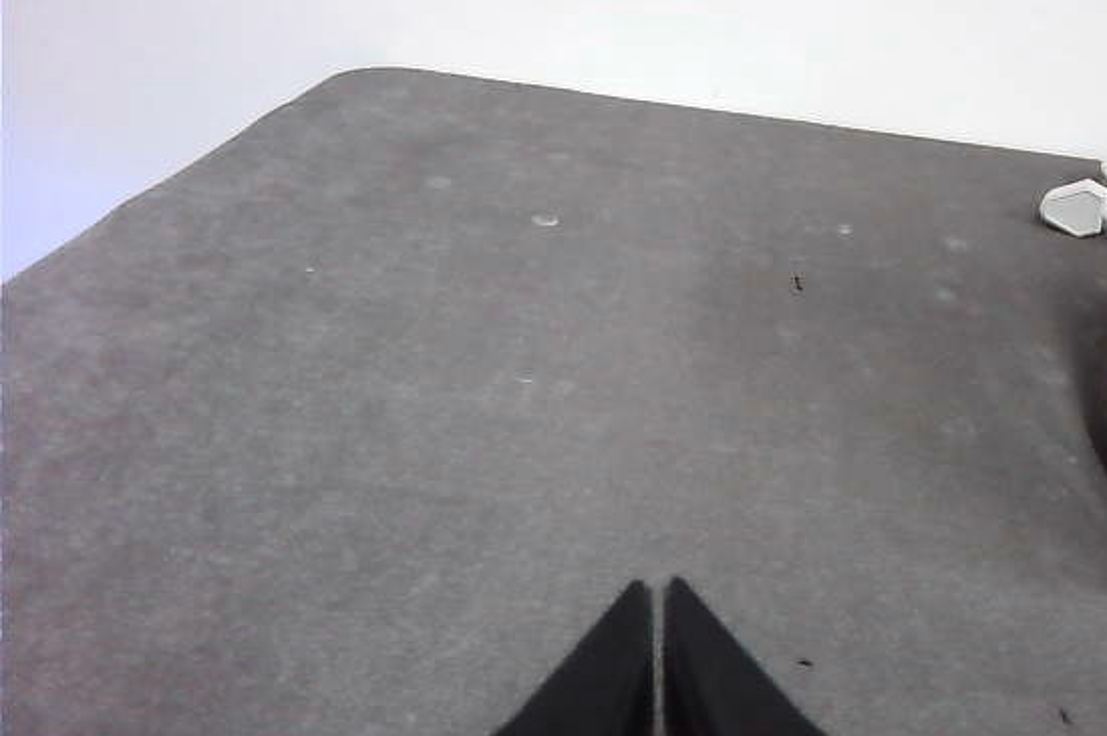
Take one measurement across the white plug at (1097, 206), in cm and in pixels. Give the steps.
Actual size ~ 3.2 cm
Opposite edges: (1092, 179), (1102, 231)
Size in pixels = sqrt((1102 - 1092)**2 + (231 - 179)**2) = 53 px
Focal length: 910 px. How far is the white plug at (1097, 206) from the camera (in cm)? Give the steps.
Depth = focal length * actual size / size in pixels = 910 * 3.2 / 53 = 54.9 cm
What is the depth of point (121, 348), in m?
0.37
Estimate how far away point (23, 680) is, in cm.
23.9
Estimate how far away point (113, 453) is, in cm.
31.6
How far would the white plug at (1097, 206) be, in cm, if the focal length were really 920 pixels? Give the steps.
Depth = focal length * actual size / size in pixels = 920 * 3.2 / 53 = 55.5 cm
